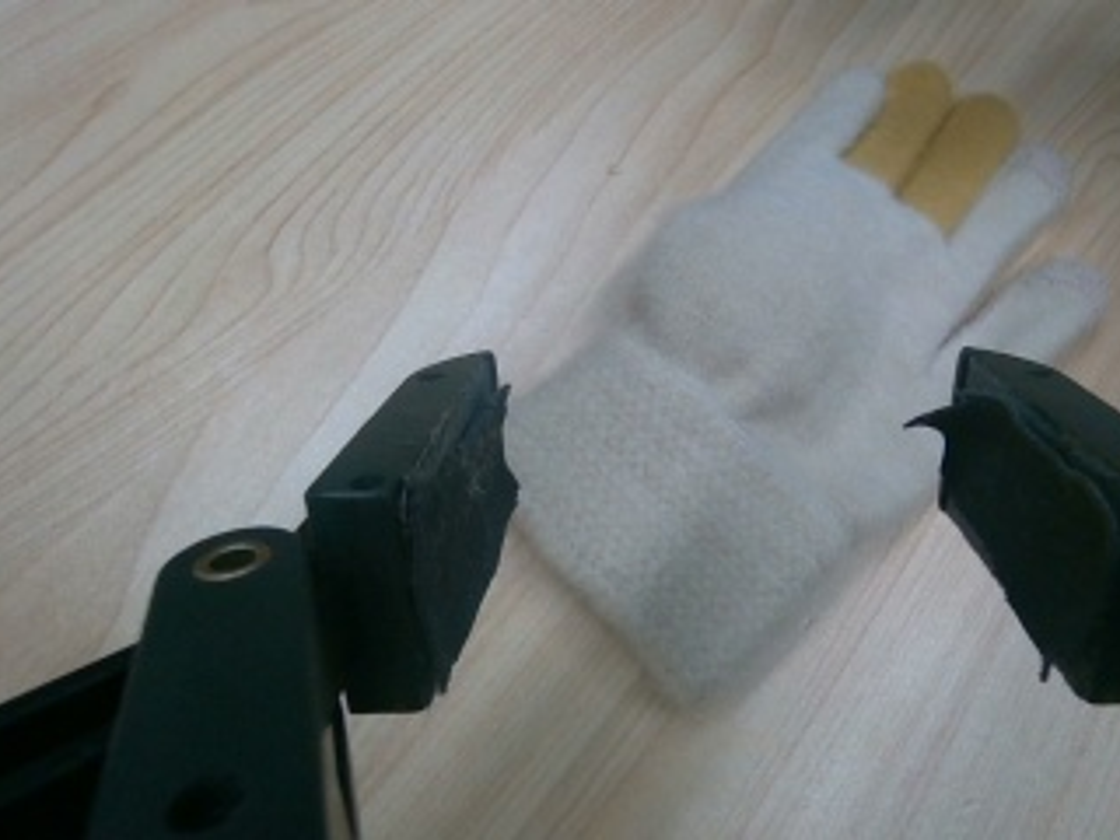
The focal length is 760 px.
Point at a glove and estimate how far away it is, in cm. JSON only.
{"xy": [719, 463], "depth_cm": 16.8}
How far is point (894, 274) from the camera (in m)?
0.197
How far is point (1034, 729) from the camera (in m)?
0.169
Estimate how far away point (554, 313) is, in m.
0.196
